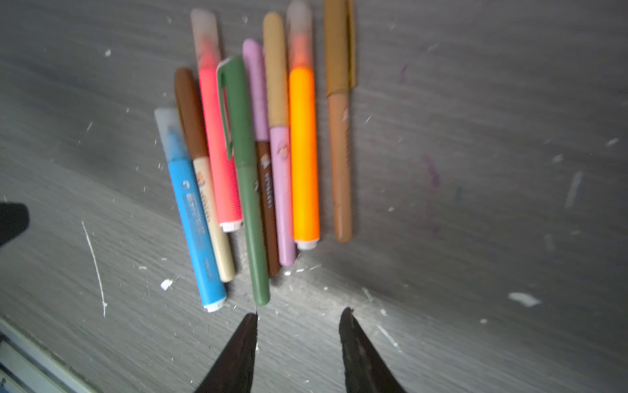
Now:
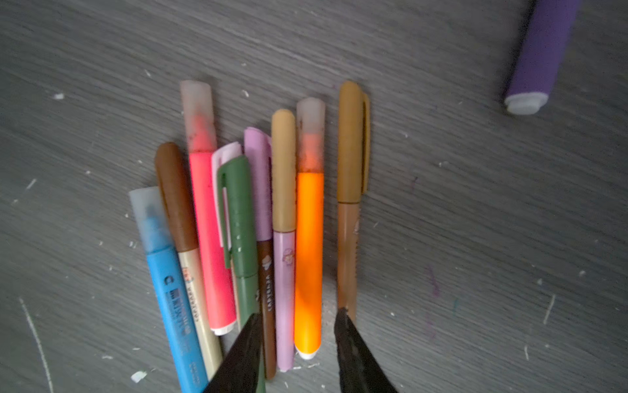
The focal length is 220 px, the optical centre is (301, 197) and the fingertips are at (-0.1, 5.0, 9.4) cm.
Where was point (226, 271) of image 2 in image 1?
[231, 173]
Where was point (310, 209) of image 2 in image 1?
[301, 103]
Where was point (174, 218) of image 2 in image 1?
[188, 130]
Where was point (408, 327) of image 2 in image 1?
[408, 222]
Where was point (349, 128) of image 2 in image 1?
[333, 23]
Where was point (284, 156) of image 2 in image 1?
[274, 55]
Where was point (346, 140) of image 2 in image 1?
[331, 34]
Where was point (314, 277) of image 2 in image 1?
[309, 167]
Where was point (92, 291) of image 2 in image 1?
[131, 210]
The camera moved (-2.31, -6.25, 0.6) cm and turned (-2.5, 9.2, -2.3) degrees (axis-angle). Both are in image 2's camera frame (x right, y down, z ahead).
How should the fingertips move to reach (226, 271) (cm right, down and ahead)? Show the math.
In image 1: (231, 173)
Lens distortion: small
With the camera's turn undone = (231, 173) rotated by (2.5, -9.2, 2.3) degrees = (190, 157)
Parallax in y = 157 - 271 = -114 px
Pixels from centre = 157 - 197 = -40 px
Depth = (focal length · move down - pixels from centre · move ahead) / parallax = (220 · (-6.25) - (-40) · 0.6) / (-114) = (-1375 - (-24)) / (-114) = -1351 / (-114) = 11.9 cm
Right of the camera ≈ -4.0 cm
Down from the camera ≈ 3.7 cm
Offset = (right, down, depth) - fingertips = (-4.0, 3.7, 11.9) - (-0.1, 5.0, 9.4) = (-3.9, -1.3, 2.5) cm
Between the fingers? no
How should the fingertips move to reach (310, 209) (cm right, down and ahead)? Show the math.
In image 1: (301, 103)
Lens distortion: small
With the camera's turn undone = (301, 103) rotated by (2.5, -9.2, 2.3) degrees = (269, 90)
Parallax in y = 90 - 209 = -119 px
Pixels from centre = 90 - 197 = -107 px
Depth = (focal length · move down - pixels from centre · move ahead) / parallax = (220 · (-6.25) - (-107) · 0.6) / (-119) = (-1375 - (-64.2)) / (-119) = -1310.8 / (-119) = 11.0 cm
Right of the camera = (x - centre x) · depth / focal length = (310 - 301) · 11.0 / 220 = 0.5 cm
Down from the camera = (y - centre y) · depth / focal length = (209 - 197) · 11.0 / 220 = 0.6 cm
Offset = (right, down, depth) - fingertips = (0.5, 0.6, 11.0) - (-0.1, 5.0, 9.4) = (0.6, -4.4, 1.6) cm
Between the fingers? no
